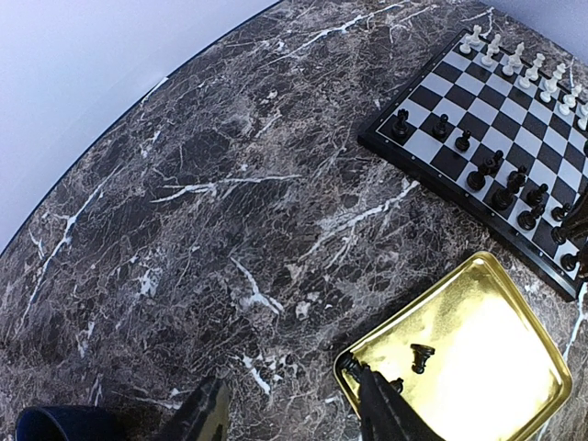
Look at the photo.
To aim directly at the dark blue mug, the end effector must shift, in its own camera frame, down.
Measured from the fingertips, the gold tray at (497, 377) is 9.0 inches away.
The left/right displacement of the dark blue mug relative to the tool tip is 7.3 inches left.
The gripper's remaining advance to be level with the small pawn at (462, 142) is 8.7 inches.
Distance from the fingertips to the board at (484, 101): 14.4 inches.
